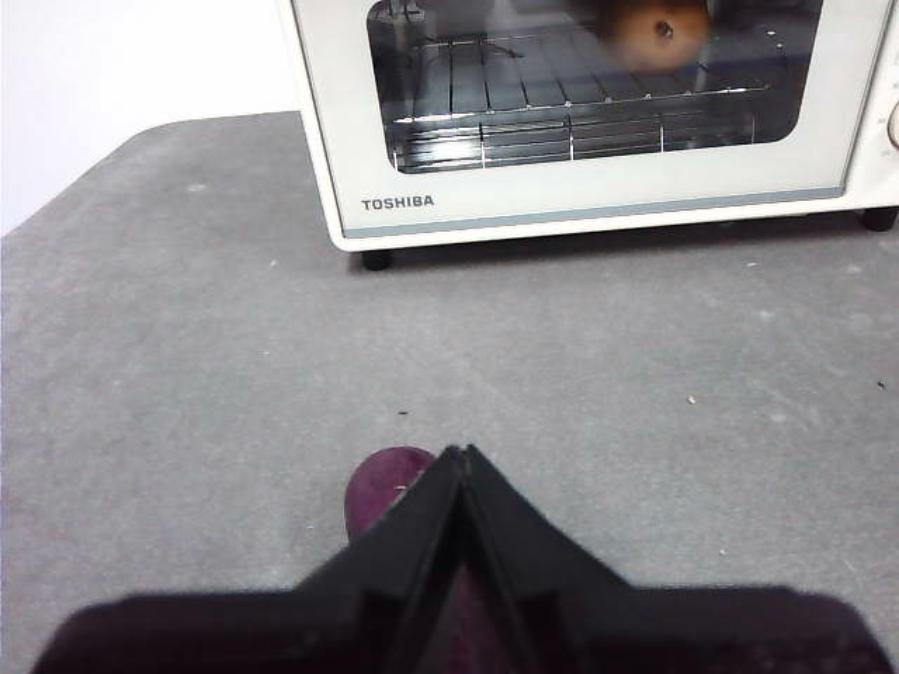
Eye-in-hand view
Seen from the wrist camera, the oven sits off the gripper axis vertically, at 5 cm up.
The distance from the camera to the oven is 35 cm.
The side-to-side move that centers the gripper on the oven is 9 cm to the right.
